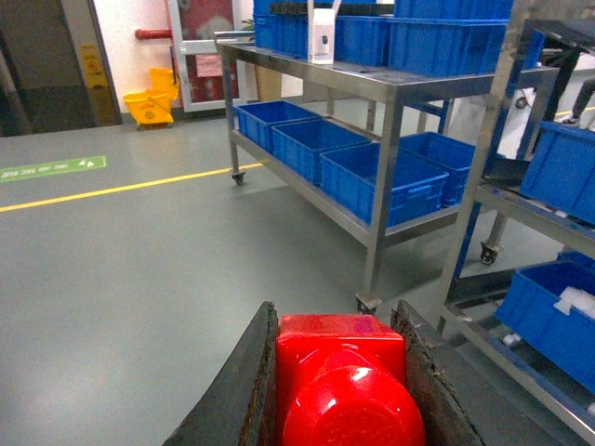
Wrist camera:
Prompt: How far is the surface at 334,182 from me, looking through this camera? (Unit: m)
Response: The depth is 1.524 m.

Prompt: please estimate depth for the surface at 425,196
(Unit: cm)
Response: Roughly 137.2 cm.

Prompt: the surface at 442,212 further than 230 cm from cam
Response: no

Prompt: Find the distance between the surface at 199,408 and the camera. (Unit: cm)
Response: Roughly 6.6 cm.

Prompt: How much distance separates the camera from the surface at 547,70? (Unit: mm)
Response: About 1304 mm from the camera.

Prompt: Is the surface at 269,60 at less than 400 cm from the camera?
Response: yes

